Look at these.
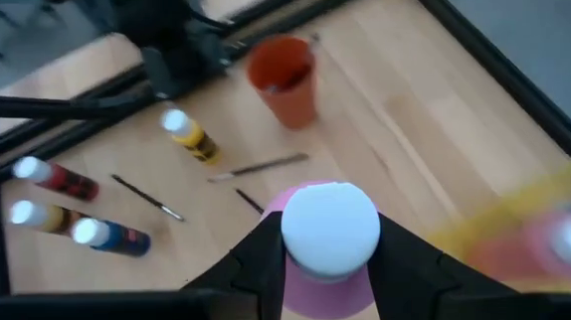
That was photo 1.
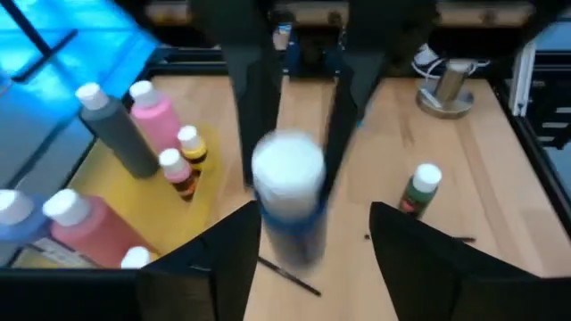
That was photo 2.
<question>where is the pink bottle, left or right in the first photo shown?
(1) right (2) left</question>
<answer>(1)</answer>
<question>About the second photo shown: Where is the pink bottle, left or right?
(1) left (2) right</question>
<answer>(1)</answer>
